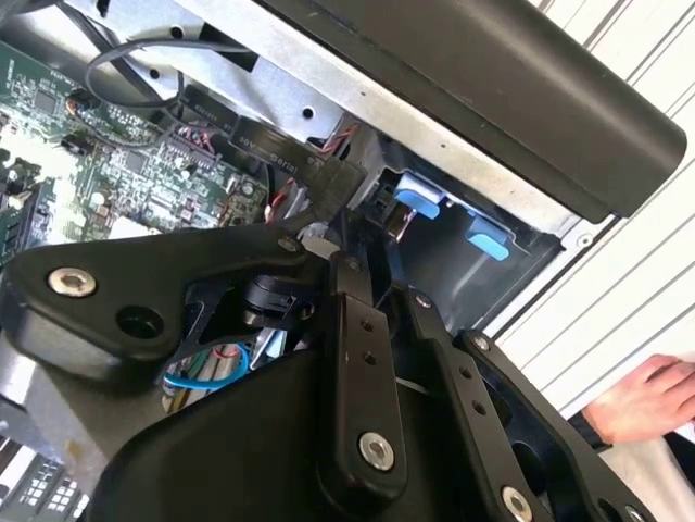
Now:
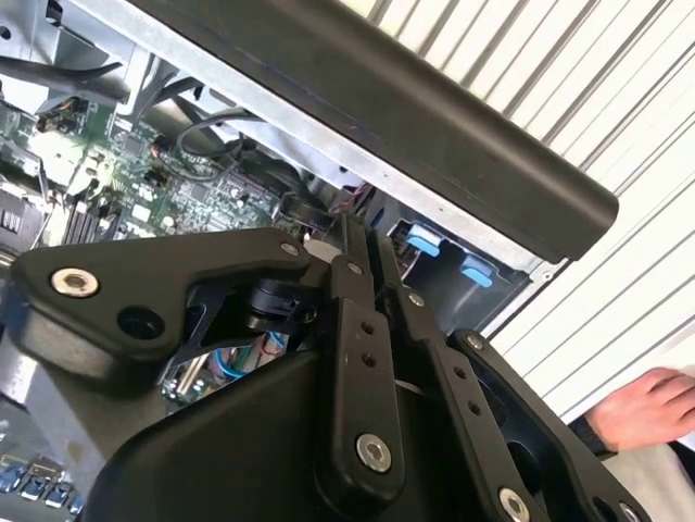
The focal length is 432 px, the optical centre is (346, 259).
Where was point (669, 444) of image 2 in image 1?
[664, 435]
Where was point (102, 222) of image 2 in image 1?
[12, 200]
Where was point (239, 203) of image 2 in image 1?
[185, 175]
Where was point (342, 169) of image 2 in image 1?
[307, 112]
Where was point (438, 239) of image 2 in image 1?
[436, 196]
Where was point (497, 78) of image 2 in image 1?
hidden
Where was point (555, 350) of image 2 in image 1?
[555, 340]
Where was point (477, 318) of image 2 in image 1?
[484, 302]
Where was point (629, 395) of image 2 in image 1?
[626, 385]
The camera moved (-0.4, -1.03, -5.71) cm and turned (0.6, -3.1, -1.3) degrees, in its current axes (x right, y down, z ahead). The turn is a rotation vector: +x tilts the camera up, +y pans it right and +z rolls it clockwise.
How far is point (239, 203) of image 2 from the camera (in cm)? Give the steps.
Same point in image 1: (185, 175)
Lens distortion: small
Without the rotation = (185, 175) rotated by (-0.6, 3.1, 1.3) degrees = (213, 178)
Disparity in x = 213 - 239 = -26 px
Pixels from centre = 213 - 346 = -133 px
Depth = (focal length × move right - pixels from centre × move ahead) / disparity = (432 × (-0.4) - (-133) × (-5.71)) / (-26) = (-172.8 - 759.43) / (-26) = -932.23 / (-26) = 35.9 cm
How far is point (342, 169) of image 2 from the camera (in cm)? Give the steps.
Same point in image 1: (307, 112)
Lens distortion: small
Without the rotation = (307, 112) rotated by (-0.6, 3.1, 1.3) degrees = (334, 117)
Disparity in y = 117 - 169 = -52 px
Pixels from centre = 117 - 259 = -142 px
Depth = (focal length × move down - pixels from centre × move ahead) / disparity = (432 × (-1.03) - (-142) × (-5.71)) / (-52) = (-444.96 - 810.82) / (-52) = -1255.78 / (-52) = 24.1 cm
